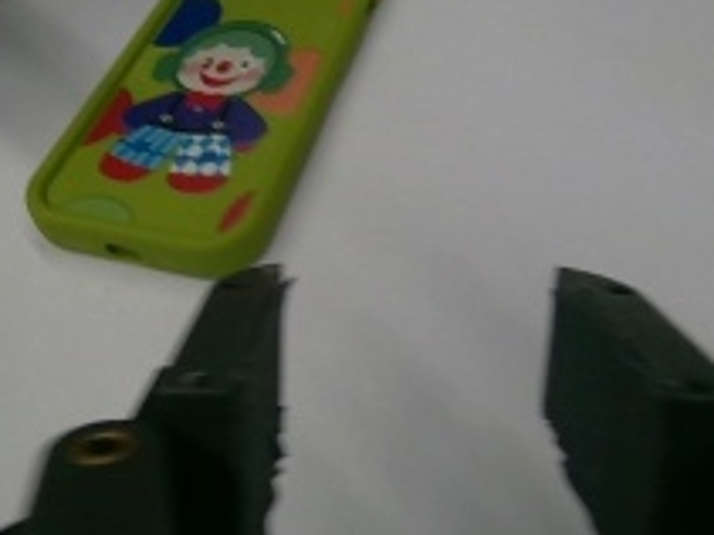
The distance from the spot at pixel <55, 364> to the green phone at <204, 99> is 9.2 cm.
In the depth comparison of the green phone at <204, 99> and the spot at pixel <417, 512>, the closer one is the spot at pixel <417, 512>.
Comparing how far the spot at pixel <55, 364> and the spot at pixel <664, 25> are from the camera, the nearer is the spot at pixel <55, 364>.
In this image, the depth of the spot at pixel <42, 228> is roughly 21.0 cm.
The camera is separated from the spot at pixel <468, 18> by 25.5 cm.
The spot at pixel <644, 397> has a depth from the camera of 7.4 cm.
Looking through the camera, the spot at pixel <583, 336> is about 8.9 cm away.
